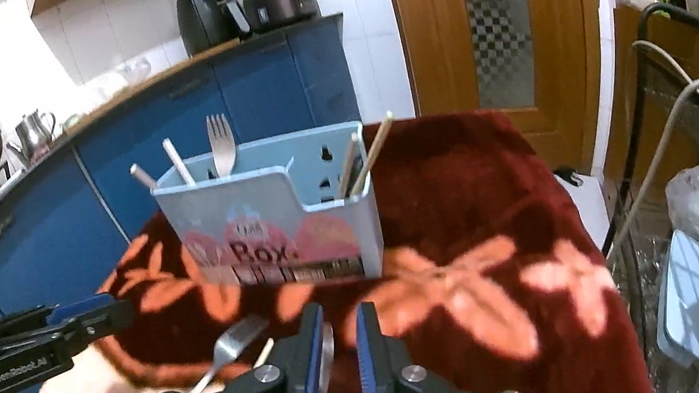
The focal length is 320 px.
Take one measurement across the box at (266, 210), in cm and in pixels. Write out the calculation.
Real size ≈ 13.1 cm
Opposite edges: (253, 141), (280, 283)
Size in pixels = √((280 − 253)² + (283 − 141)²) = 145 px
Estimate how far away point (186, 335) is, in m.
0.26
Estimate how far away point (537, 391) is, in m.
0.15
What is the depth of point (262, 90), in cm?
100.8
